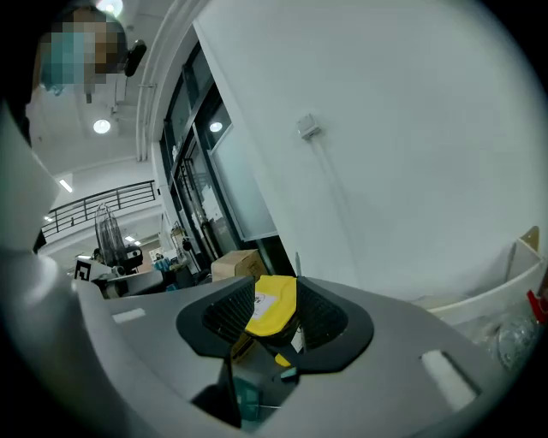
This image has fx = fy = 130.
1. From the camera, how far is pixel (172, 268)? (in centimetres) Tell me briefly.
Relative to the camera, pixel (172, 268) sits at a depth of 252.1 cm.
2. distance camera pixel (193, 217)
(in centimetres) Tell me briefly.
The estimated depth of pixel (193, 217) from the camera is 249.6 cm.
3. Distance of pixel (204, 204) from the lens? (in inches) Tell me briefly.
Relative to the camera, pixel (204, 204) sits at a depth of 76.5 in.
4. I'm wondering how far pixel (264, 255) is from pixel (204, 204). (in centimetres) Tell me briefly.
Pixel (204, 204) and pixel (264, 255) are 127.5 cm apart.
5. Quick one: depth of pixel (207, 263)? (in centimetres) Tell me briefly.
The distance between the lens and pixel (207, 263) is 262.7 cm.
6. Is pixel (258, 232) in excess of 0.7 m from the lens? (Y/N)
Y
